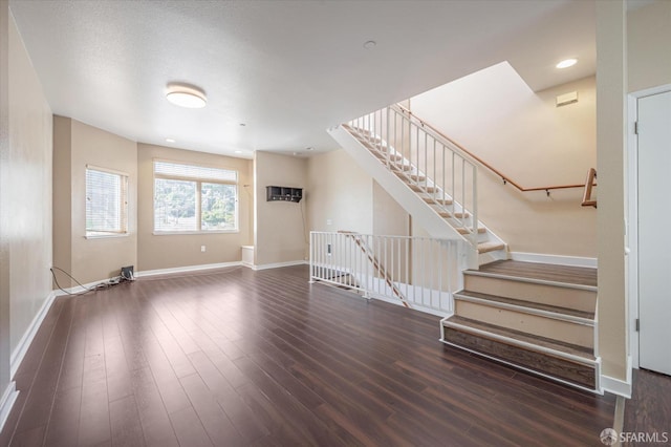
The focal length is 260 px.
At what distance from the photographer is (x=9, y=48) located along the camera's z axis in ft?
6.76

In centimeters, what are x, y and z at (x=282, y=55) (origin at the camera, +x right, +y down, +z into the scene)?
(-52, -164, 254)

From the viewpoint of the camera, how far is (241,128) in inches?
183

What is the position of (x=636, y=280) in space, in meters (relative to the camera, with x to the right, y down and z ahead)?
(2.46, 0.47, 2.13)

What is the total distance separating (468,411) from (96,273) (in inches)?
231

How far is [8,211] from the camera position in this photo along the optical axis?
201 centimetres

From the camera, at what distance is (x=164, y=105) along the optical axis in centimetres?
368

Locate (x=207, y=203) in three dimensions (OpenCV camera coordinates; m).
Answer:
(-3.14, -0.50, 6.37)

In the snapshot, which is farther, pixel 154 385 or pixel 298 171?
pixel 298 171

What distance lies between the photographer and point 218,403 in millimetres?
1695

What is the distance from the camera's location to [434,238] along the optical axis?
312 cm

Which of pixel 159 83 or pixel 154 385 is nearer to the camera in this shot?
pixel 154 385

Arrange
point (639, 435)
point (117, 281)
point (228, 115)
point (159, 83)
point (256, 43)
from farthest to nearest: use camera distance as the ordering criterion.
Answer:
point (117, 281)
point (228, 115)
point (159, 83)
point (256, 43)
point (639, 435)

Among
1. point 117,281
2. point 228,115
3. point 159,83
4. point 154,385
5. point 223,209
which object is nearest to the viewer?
point 154,385

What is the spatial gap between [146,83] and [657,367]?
556cm

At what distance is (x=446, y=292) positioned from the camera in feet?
13.6

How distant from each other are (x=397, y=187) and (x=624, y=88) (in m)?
2.34

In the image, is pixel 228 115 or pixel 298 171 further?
pixel 298 171

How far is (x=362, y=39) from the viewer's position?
7.59 feet

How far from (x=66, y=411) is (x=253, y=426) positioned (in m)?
1.22

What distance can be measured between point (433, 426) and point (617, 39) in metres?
2.72

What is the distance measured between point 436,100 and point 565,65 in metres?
1.87

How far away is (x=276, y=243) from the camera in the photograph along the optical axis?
21.3 feet
